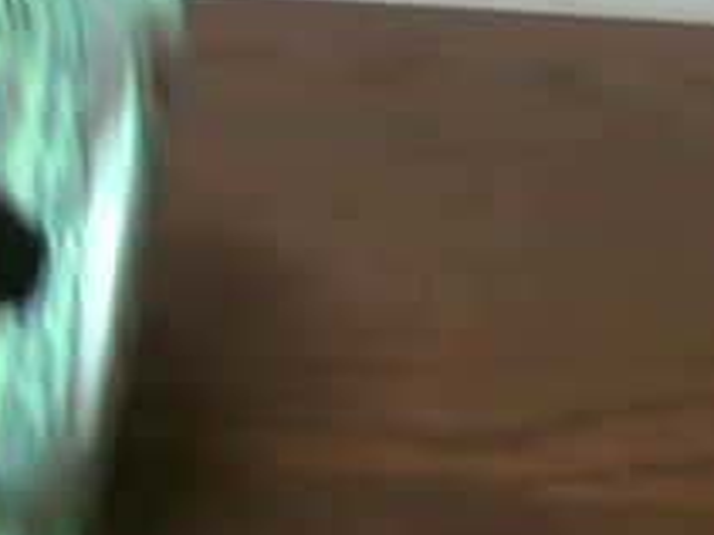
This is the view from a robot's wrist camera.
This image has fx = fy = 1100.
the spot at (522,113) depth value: 0.507 metres
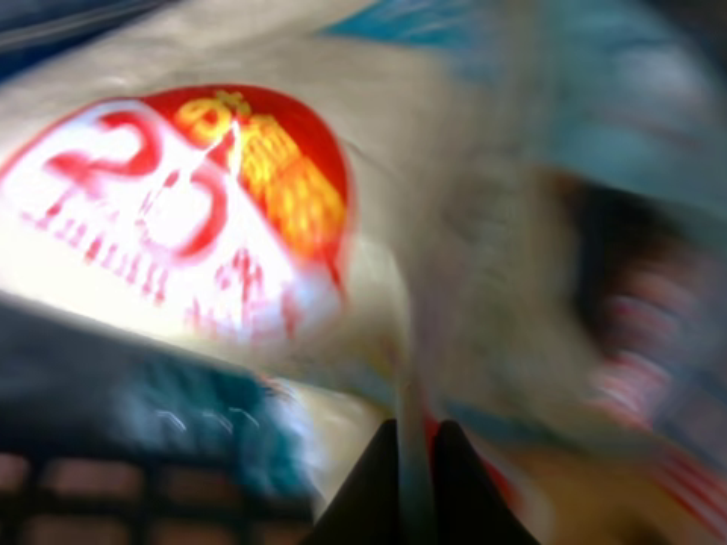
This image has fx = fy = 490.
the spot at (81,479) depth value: 0.184 metres
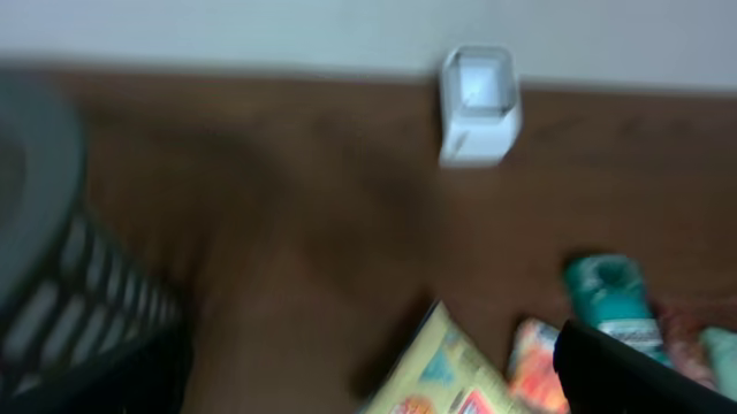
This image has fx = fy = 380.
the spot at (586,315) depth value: 0.386 metres
